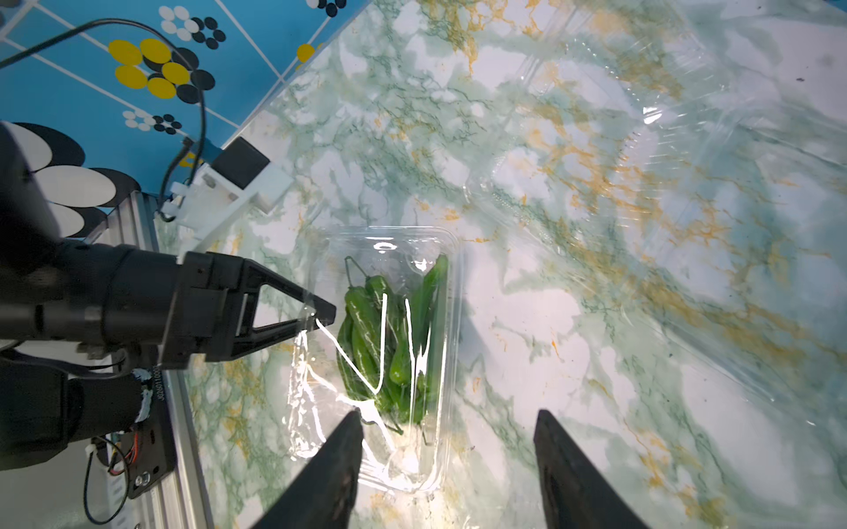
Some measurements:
What vertical correction in the tool frame aligns the tool tip with the container at (404, 460)? Give it in cm.
Answer:
down by 16.6 centimetres
I need to line up with the container at (404, 460). How far sideways? Give it in cm.
Answer:
left by 2.9 centimetres
Is the container at (404, 460) beyond where the jaws end up after a 4 centimetres advance along their pointing direction?
Answer:
yes
